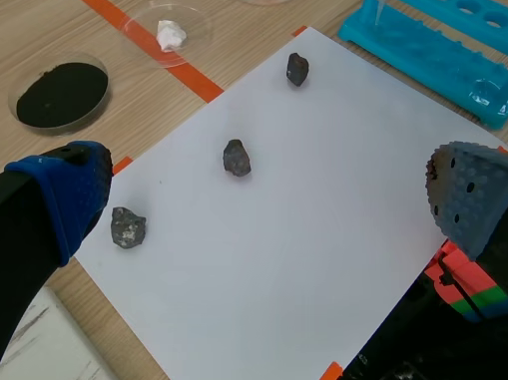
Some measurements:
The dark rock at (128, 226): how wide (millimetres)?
23 mm
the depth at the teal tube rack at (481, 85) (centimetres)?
32.8 cm
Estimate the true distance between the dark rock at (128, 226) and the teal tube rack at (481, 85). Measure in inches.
12.1 in
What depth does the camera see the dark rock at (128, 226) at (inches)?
10.6 in
